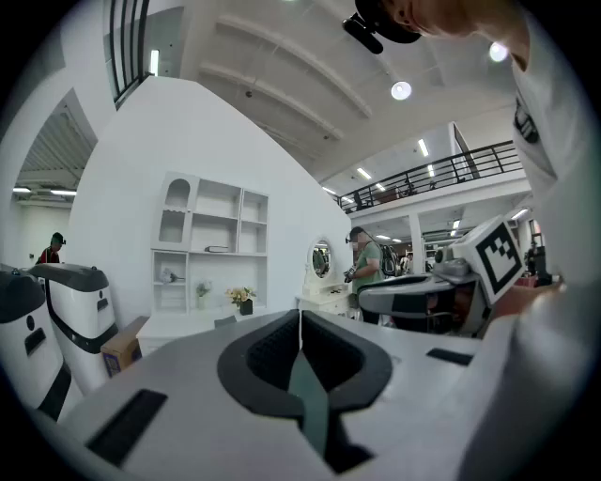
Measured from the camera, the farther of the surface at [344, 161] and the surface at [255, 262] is the surface at [344, 161].
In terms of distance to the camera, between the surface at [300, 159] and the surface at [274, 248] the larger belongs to the surface at [300, 159].
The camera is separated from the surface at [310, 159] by 21 feet.
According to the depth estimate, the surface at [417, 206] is 11 feet from the camera.
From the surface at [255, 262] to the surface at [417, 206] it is 14 feet.
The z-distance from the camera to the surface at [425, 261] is 10 feet.
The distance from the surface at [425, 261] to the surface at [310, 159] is 21 feet.
